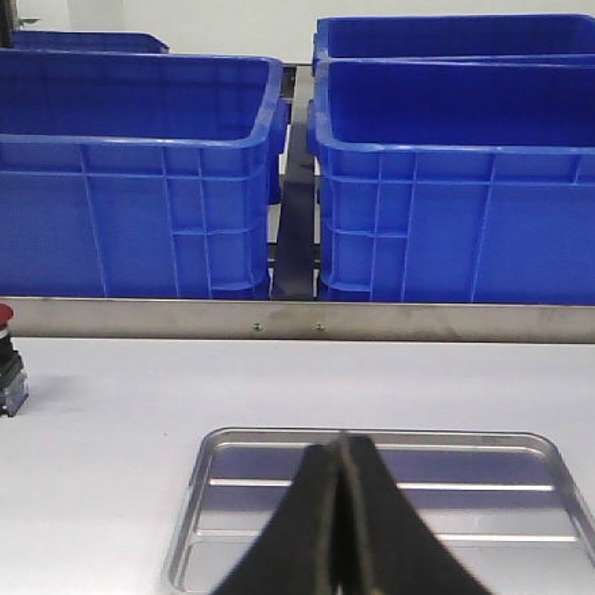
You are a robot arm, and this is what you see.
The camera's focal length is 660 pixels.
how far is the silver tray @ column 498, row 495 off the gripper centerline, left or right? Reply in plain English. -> Probably 4 in right.
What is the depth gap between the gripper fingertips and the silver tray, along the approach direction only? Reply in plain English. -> Something like 9 in.
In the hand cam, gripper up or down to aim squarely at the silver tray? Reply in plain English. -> The answer is down.
